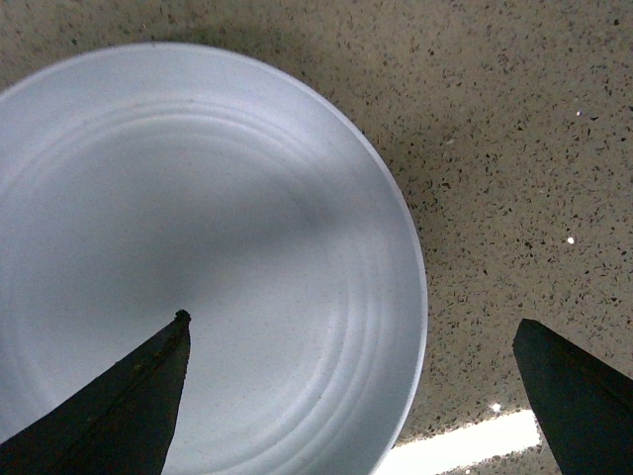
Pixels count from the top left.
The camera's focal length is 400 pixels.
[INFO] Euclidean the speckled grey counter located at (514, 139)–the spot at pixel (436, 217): 2.2 in
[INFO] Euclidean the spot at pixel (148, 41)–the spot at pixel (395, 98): 5.0 in
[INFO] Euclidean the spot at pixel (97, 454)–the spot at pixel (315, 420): 5.1 in
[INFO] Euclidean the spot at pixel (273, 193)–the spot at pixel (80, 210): 3.5 in
